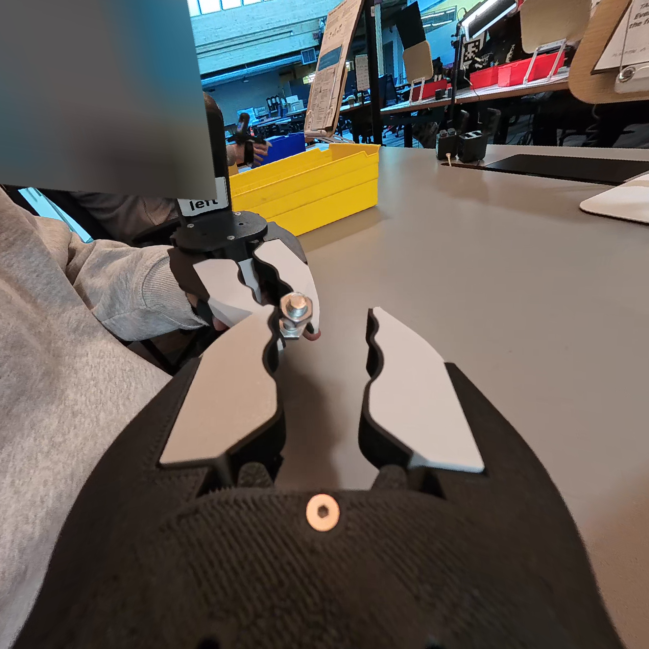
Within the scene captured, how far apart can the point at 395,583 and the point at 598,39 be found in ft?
1.689

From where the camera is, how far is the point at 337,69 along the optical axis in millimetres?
1062

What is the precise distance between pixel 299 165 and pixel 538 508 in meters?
0.714

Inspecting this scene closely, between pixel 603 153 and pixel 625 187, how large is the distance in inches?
8.05

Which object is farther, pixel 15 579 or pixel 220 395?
pixel 15 579

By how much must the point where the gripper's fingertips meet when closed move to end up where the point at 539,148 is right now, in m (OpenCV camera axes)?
(0.487, -0.392, 0.471)

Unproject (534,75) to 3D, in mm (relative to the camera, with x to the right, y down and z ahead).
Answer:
(1241, -1472, 1610)

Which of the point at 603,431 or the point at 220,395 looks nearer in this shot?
the point at 220,395

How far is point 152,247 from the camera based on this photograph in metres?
0.308

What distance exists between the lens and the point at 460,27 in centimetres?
165.4

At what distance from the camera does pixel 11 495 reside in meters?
0.149

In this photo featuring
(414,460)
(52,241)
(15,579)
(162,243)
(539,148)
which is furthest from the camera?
(162,243)

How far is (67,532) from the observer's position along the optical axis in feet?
0.165

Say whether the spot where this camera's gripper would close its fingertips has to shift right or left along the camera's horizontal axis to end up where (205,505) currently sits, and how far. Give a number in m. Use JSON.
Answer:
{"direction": "left", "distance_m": 0.022}

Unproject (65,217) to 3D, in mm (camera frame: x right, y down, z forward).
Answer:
(-1619, -670, 1699)

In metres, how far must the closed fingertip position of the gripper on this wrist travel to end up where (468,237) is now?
0.329

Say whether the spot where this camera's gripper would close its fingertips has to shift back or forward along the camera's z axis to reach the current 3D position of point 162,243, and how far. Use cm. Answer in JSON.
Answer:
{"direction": "forward", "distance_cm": 80.2}

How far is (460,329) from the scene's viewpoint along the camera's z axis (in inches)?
9.91

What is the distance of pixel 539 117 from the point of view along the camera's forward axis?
1755 millimetres

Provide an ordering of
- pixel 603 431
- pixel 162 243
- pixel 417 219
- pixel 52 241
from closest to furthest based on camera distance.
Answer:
pixel 603 431
pixel 52 241
pixel 417 219
pixel 162 243

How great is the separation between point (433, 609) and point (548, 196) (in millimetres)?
558

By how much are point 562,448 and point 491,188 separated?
0.492 meters

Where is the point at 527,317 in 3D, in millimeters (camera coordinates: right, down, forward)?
(183, -6, 245)

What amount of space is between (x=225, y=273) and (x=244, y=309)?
0.040 m

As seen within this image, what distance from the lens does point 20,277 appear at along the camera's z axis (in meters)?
0.232

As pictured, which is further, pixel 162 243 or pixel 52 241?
pixel 162 243

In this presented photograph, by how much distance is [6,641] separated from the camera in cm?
12.5
